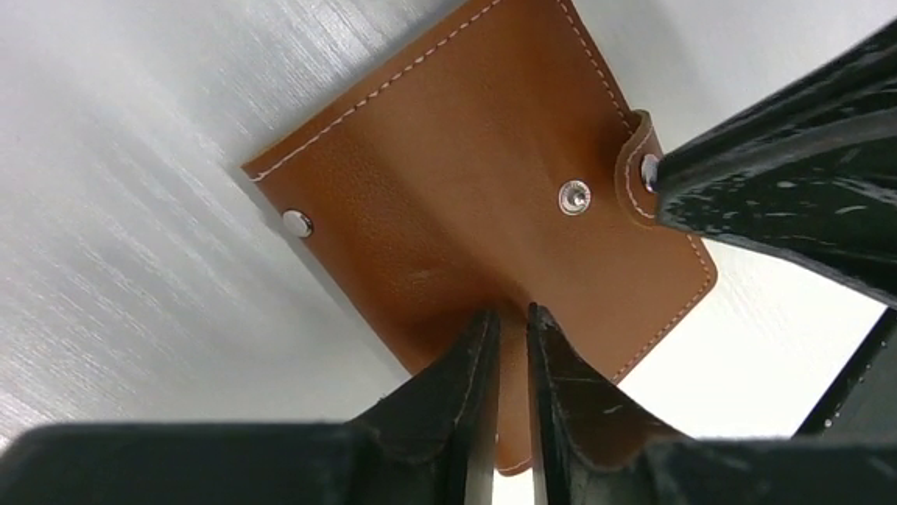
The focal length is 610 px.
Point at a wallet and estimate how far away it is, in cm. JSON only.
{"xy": [469, 181], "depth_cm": 14.1}
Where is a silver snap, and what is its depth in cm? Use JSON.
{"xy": [576, 195], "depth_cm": 15.3}
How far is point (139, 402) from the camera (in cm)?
12.7
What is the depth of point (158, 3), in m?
0.117
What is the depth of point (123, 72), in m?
0.116
